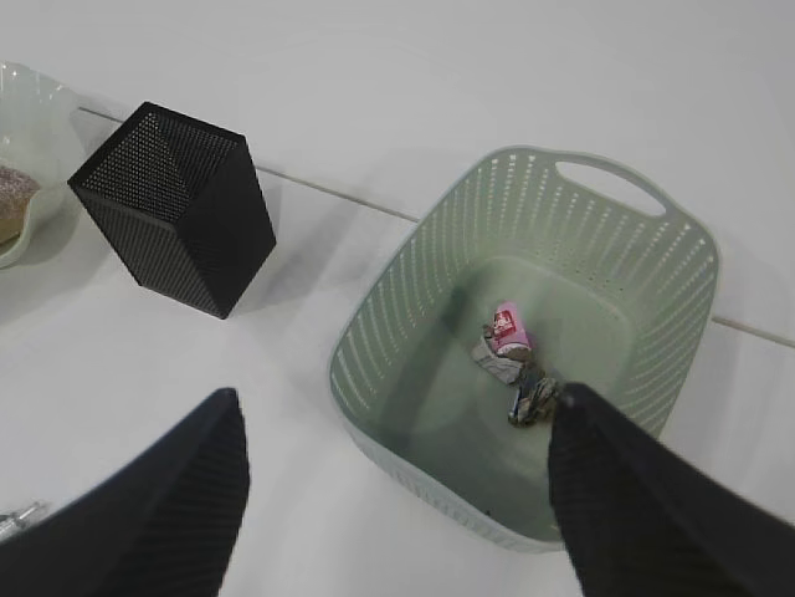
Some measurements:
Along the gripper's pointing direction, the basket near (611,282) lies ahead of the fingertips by 26.6 centimetres.
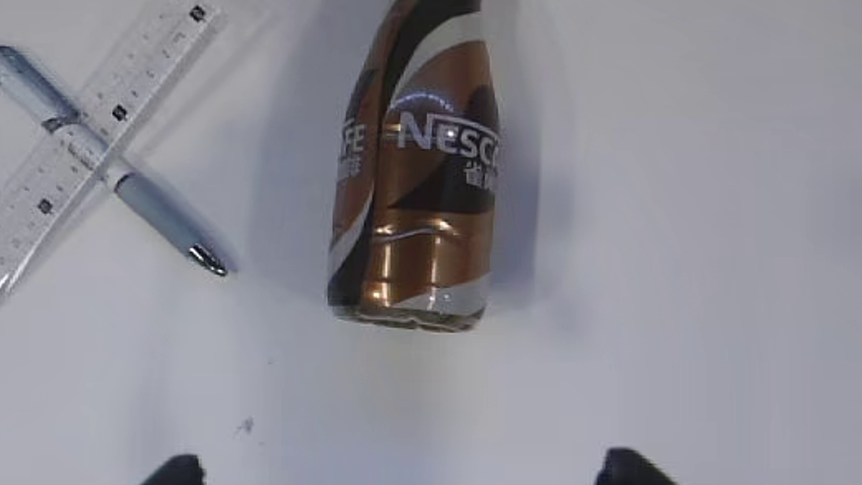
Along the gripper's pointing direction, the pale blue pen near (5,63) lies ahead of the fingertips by 25.0 centimetres.
